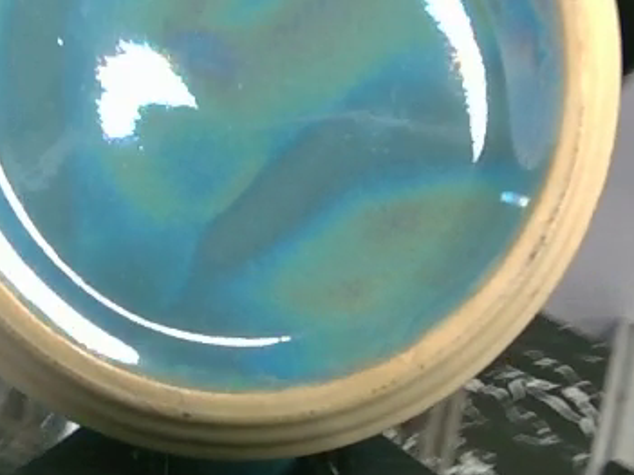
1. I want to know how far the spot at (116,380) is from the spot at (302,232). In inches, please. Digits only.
1.0
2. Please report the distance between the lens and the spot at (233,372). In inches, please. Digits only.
2.9
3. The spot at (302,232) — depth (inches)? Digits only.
3.0
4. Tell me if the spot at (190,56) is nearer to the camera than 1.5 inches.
No
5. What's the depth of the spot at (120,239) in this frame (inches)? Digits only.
2.9
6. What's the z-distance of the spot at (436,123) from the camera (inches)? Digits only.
3.1
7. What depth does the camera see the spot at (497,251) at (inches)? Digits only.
3.1
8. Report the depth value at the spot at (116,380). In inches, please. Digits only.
2.8
